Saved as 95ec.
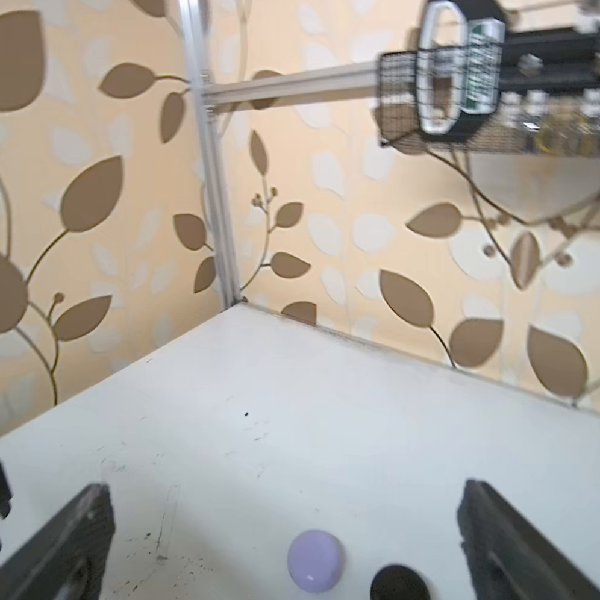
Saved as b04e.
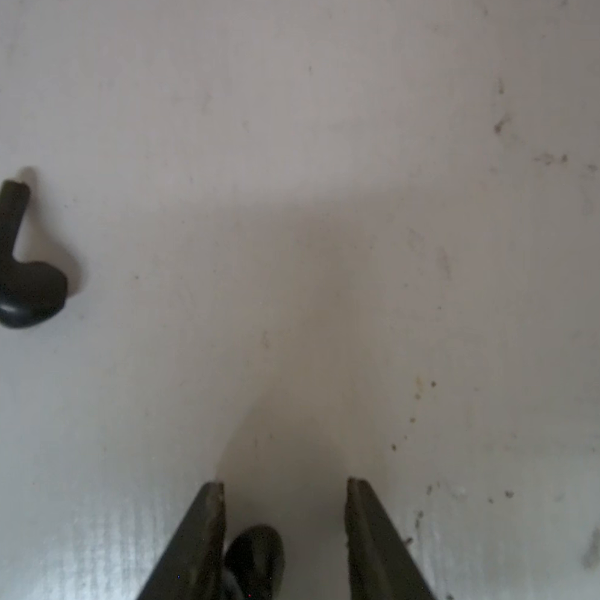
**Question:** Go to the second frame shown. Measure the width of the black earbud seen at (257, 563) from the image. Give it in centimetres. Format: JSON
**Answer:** {"result_cm": 1.2}

